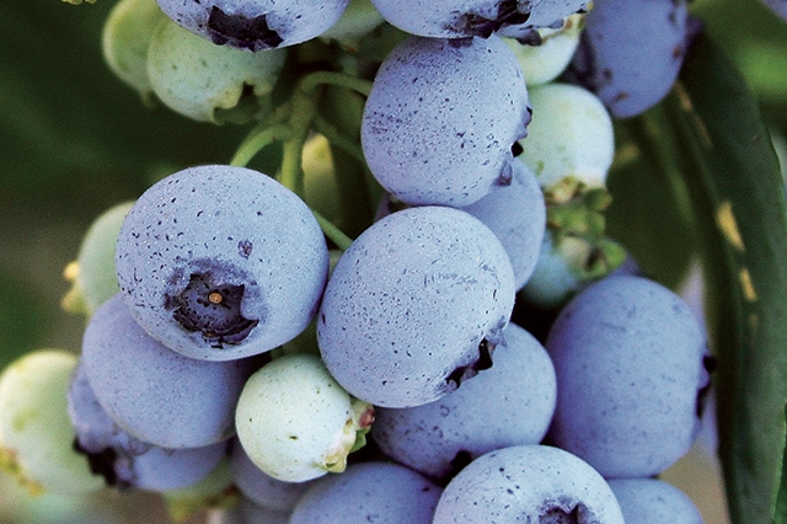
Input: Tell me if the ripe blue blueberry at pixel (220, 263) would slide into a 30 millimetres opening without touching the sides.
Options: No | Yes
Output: Yes
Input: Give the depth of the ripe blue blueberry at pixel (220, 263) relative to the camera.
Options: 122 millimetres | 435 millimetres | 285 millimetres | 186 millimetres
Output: 122 millimetres
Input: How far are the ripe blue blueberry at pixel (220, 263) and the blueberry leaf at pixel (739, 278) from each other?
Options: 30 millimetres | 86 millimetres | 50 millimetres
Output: 50 millimetres
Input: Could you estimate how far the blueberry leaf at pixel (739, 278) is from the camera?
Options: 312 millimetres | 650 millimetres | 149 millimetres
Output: 149 millimetres
